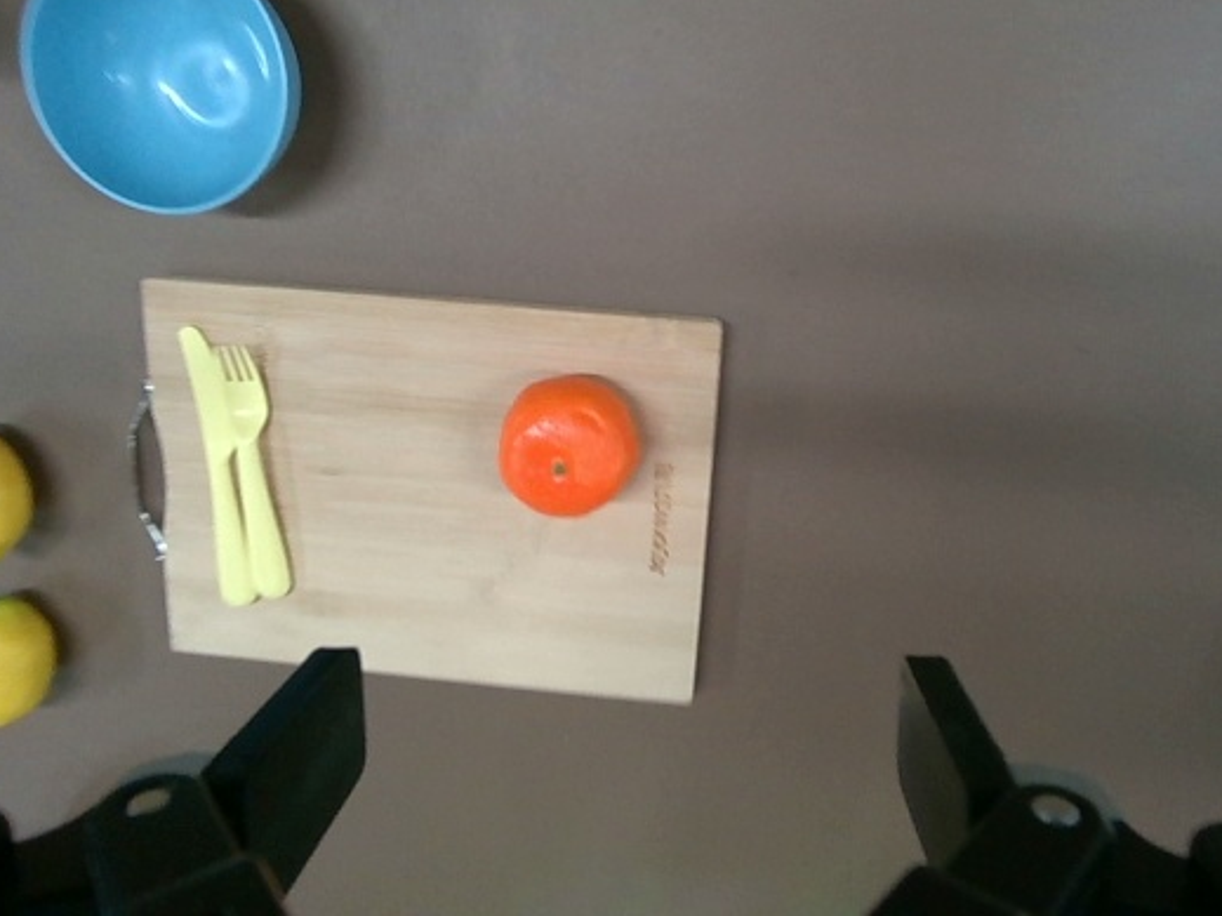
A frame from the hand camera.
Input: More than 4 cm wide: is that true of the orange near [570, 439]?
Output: yes
